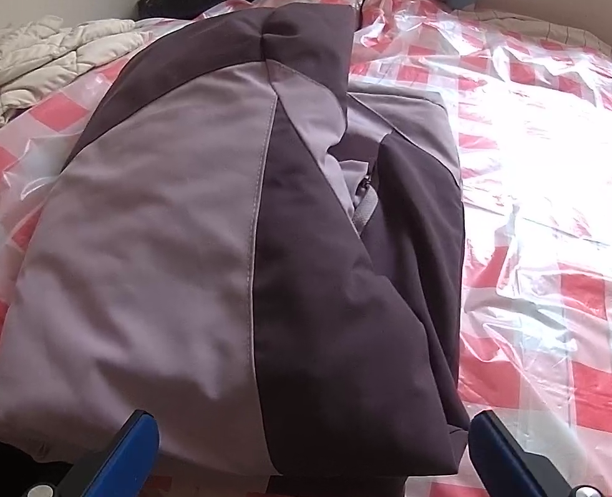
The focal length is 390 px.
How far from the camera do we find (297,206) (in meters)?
0.17

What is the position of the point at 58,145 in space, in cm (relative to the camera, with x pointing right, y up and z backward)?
(-26.6, 12.3, -34.9)

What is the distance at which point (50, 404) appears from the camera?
0.456 feet

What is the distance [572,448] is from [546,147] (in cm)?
43.0

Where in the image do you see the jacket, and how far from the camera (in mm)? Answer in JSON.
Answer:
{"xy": [188, 250], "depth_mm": 166}

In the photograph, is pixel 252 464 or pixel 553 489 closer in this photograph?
pixel 553 489

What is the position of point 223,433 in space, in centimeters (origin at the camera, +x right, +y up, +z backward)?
(-3.5, -7.6, -14.5)

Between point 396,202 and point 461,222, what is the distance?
0.05 m

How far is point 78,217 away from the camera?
18.9 cm

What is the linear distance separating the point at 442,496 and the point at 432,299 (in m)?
0.13

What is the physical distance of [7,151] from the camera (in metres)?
0.31

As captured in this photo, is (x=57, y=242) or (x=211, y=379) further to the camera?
(x=57, y=242)

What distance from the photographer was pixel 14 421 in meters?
0.14

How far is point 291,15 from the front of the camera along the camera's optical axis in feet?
0.79

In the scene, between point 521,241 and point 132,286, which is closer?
point 132,286

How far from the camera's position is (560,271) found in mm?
320

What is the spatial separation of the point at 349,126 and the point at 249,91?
9.2 cm

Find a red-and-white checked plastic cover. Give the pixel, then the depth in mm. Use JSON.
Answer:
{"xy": [593, 274], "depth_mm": 317}

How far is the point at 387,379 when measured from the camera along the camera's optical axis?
5.75 inches
